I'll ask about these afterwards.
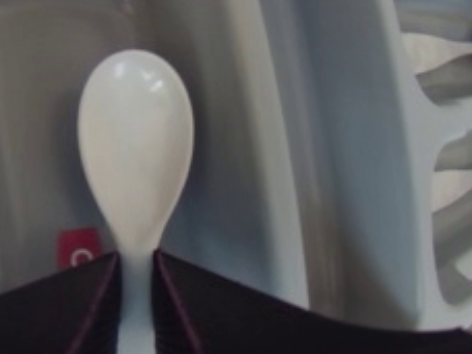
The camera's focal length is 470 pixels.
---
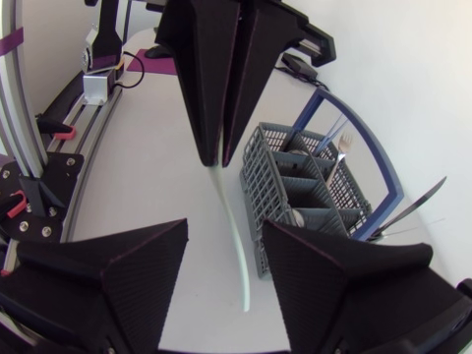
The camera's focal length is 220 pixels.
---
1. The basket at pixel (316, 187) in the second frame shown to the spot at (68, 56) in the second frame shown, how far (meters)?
2.455 metres
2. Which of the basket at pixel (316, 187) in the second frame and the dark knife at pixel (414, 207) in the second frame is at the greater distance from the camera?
the basket
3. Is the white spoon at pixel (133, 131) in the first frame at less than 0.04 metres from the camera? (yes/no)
no
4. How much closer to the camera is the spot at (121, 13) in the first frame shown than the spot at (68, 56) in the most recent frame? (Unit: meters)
1.388 metres
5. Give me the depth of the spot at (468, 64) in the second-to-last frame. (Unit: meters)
0.232 metres
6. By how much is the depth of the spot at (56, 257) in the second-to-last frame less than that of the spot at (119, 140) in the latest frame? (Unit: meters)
0.279 metres
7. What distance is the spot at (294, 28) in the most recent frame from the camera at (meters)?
0.094 metres
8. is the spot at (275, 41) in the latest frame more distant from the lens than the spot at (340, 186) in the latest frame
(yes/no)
no
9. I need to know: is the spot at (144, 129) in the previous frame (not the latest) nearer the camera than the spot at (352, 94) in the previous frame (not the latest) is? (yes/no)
yes
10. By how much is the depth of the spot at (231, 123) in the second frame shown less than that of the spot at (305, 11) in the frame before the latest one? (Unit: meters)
0.042 metres
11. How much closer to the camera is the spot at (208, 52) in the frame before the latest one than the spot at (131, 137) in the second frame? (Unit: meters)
0.305 metres
